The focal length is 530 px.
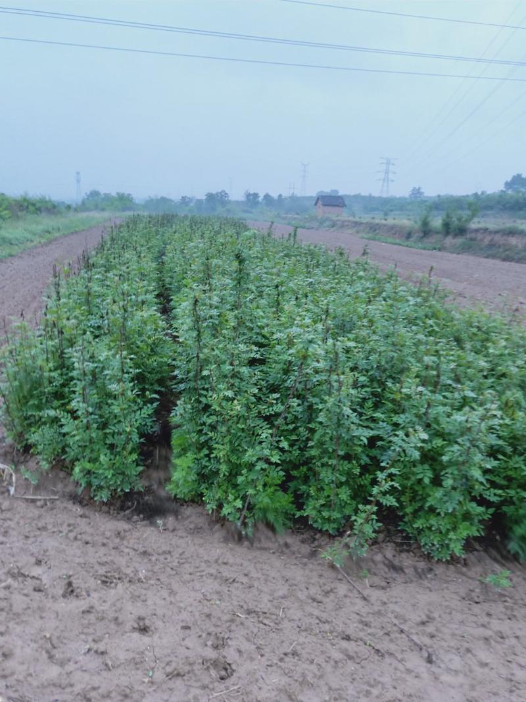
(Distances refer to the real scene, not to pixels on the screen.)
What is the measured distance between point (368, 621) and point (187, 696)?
1.36 meters

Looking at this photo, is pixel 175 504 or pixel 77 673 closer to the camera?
pixel 77 673

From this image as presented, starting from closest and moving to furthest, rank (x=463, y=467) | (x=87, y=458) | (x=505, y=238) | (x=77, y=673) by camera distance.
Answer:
(x=77, y=673) < (x=463, y=467) < (x=87, y=458) < (x=505, y=238)

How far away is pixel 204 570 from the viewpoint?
13.3 feet

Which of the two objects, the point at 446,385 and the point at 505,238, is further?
the point at 505,238

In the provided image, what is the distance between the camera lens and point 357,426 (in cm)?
440

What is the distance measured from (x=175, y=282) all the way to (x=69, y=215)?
48060mm

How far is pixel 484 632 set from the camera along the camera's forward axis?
141 inches

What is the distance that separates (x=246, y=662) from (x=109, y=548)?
1.53 metres

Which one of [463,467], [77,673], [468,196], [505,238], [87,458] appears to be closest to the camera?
[77,673]

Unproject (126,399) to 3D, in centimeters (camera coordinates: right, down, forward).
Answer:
(-116, 41, 452)

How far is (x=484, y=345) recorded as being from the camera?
567 centimetres

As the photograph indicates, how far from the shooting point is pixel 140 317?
210 inches

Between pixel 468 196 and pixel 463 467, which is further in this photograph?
pixel 468 196

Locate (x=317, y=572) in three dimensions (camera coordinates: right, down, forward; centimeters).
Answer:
(42, 173, 417)

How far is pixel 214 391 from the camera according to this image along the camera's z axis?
183 inches

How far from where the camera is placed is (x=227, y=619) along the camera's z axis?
3535 mm

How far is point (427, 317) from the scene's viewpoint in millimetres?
6637

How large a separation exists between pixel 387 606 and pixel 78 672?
2099 millimetres

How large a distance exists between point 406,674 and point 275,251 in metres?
7.98

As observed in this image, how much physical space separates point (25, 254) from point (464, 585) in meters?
21.1

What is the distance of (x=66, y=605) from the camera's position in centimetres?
343

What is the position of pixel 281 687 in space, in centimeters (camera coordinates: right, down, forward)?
(10, 191, 303)
